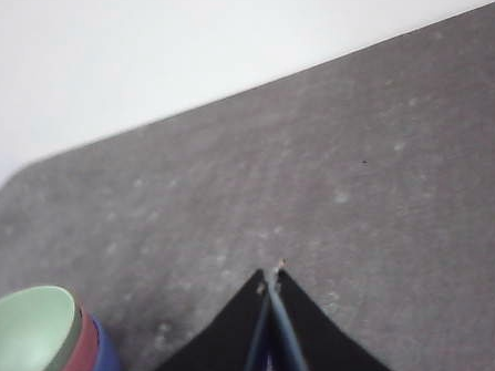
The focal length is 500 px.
After a 400 mm push forward along its pointing axis, is the end effector still shy of the blue bowl at (107, 364)? -> no
Moving forward 500 mm along where it's aimed, does the hand stay short of the green bowl at (21, 339)? -> no
For the fingers to point straight at the blue bowl at (107, 364), how much horizontal and vertical travel is needed in mm? -> Needs 128 mm left and 204 mm down to point at the blue bowl at (107, 364).
Which way is the red bowl at (80, 364), left or right of the gripper jaws? -> Left!
